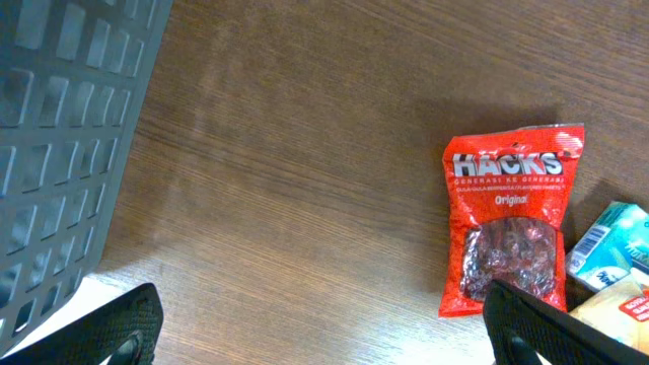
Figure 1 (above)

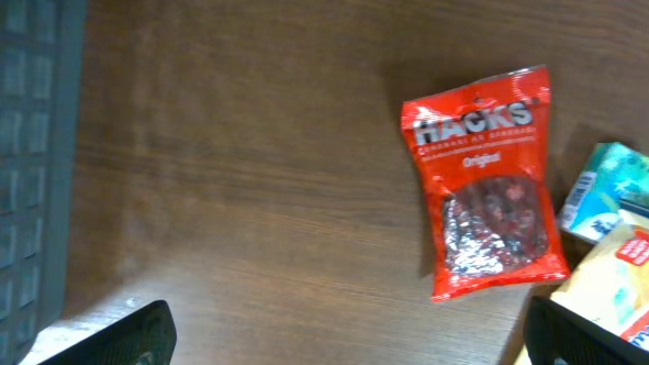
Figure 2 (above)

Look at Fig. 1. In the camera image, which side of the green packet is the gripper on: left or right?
Left
